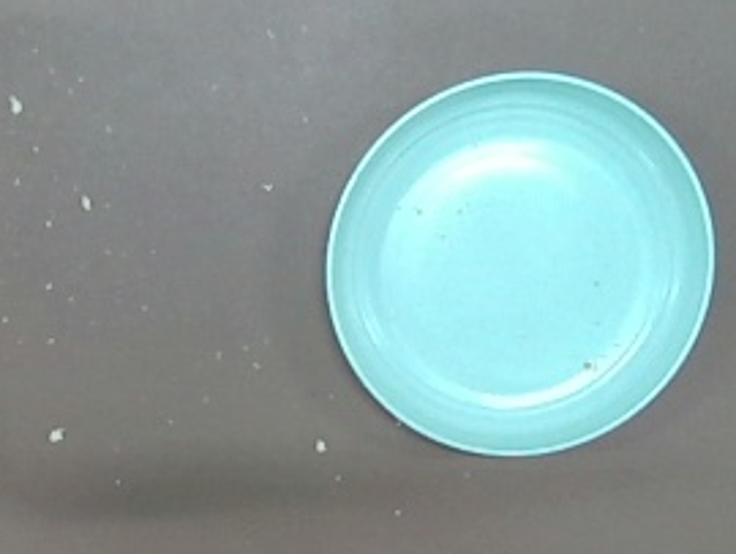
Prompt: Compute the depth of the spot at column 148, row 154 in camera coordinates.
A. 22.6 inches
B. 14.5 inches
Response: A

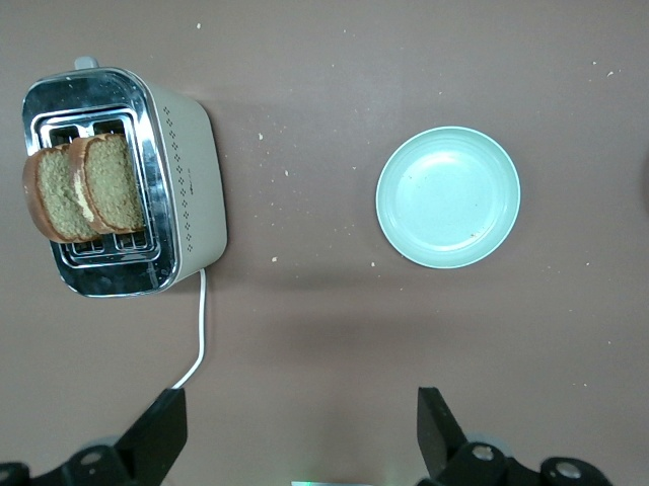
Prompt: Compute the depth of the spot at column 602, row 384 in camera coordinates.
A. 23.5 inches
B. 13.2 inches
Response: A

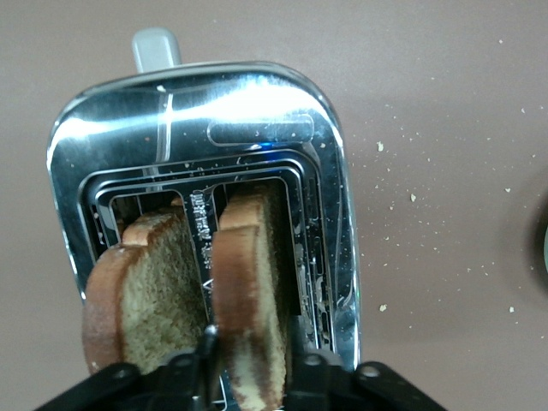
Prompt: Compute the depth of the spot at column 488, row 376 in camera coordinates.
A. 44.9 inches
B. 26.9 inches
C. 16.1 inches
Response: C

